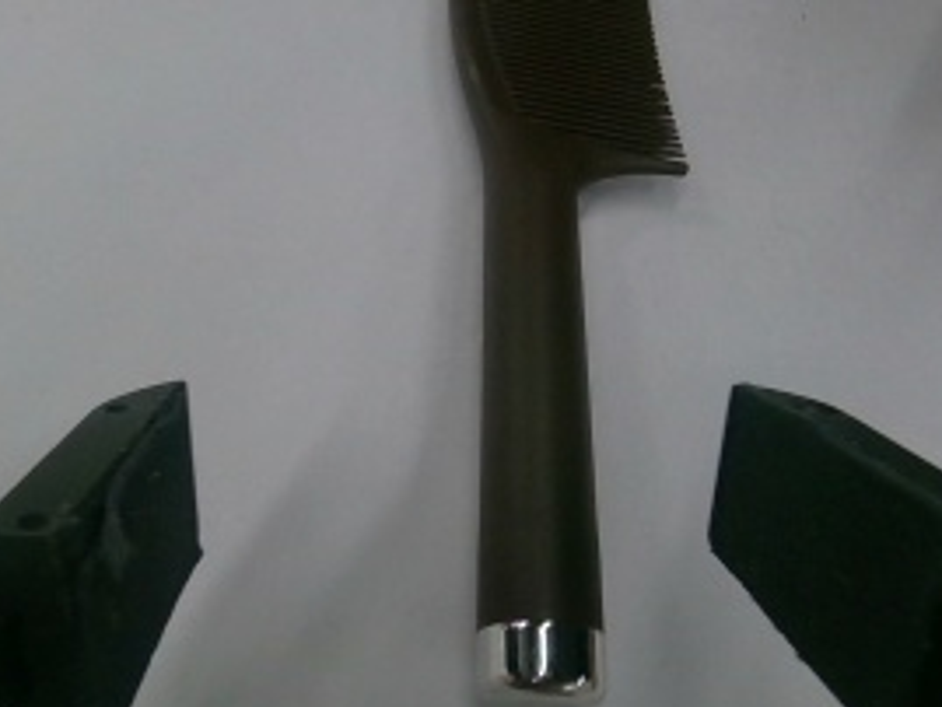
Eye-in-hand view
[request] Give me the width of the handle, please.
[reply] Approximately 1.7 centimeters.
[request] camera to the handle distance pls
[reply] Approximately 11.6 centimeters.
